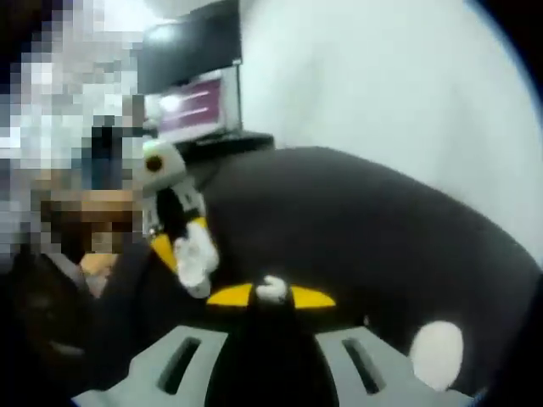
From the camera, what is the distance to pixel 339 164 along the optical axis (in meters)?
0.519

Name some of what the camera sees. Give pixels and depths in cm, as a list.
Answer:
- case (197, 259): 13.3 cm
- lit monitor (199, 106): 68.2 cm
- table (357, 229): 21.7 cm

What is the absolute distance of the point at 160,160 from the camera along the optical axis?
0.628 ft

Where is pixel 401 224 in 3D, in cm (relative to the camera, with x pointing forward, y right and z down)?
(21.5, 19.2, 2.8)

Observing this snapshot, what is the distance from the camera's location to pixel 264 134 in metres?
1.509

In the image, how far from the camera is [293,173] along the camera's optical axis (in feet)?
1.449

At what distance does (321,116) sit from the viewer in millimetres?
786

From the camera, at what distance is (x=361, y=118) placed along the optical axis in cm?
55.7

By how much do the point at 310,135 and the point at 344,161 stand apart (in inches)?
17.51

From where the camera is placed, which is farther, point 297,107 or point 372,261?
point 297,107

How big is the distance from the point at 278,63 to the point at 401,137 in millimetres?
1024

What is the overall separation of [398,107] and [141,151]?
629 mm

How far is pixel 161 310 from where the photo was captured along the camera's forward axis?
118 millimetres

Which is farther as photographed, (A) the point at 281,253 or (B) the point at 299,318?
(A) the point at 281,253

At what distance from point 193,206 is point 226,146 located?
121.9 centimetres

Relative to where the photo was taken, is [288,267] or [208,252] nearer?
[208,252]

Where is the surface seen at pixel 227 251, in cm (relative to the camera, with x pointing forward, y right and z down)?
(19.4, -5.0, 5.2)

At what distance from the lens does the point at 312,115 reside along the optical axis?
851 millimetres
